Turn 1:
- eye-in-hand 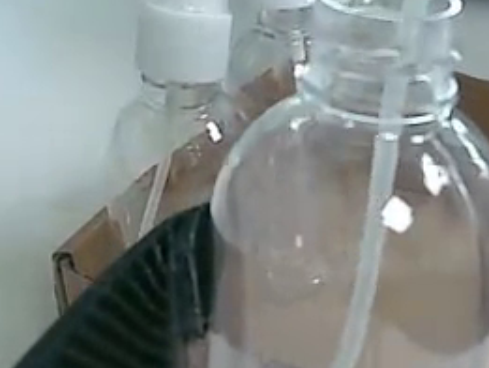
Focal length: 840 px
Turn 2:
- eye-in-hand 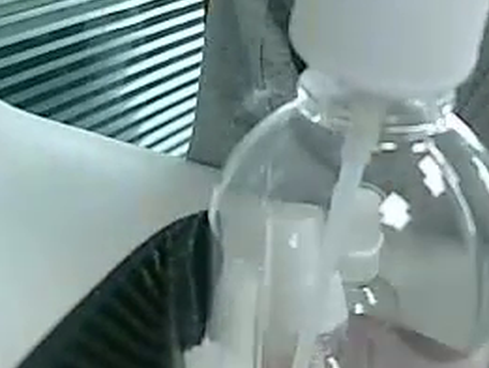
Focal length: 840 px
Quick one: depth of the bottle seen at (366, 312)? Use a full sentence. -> The bottle seen at (366, 312) lies at roughly 12.0cm from the camera.
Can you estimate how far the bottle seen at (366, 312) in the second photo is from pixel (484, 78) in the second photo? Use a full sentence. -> A string stretched from pixel (484, 78) in the second photo to the bottle seen at (366, 312) in the second photo would measure 34.7cm.
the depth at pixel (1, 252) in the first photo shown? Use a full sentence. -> Pixel (1, 252) in the first photo shown is at a depth of 33.9cm.
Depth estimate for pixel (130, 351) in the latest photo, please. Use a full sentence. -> The distance between the lens and pixel (130, 351) in the latest photo is 10.4cm.
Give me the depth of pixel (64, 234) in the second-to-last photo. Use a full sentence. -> The distance from the camera to pixel (64, 234) in the second-to-last photo is 34.8cm.
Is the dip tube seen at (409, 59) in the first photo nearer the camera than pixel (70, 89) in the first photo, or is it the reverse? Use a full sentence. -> Of the dip tube seen at (409, 59) in the first photo and pixel (70, 89) in the first photo, the shallower in depth is the dip tube seen at (409, 59) in the first photo.
